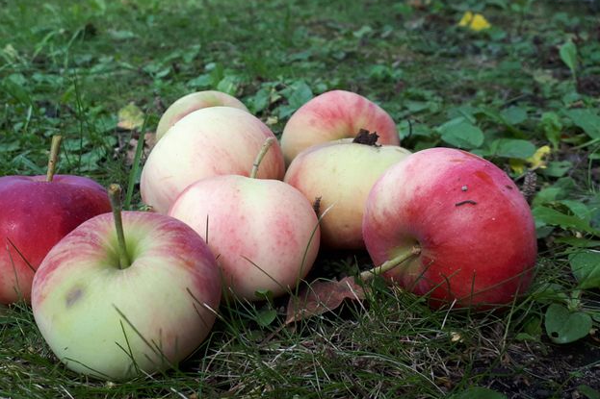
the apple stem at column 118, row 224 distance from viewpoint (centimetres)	33.4
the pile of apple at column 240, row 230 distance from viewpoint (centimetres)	37.3
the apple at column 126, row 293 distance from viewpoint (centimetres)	32.9
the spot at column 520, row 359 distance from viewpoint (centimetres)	34.7
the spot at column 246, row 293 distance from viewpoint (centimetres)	38.1
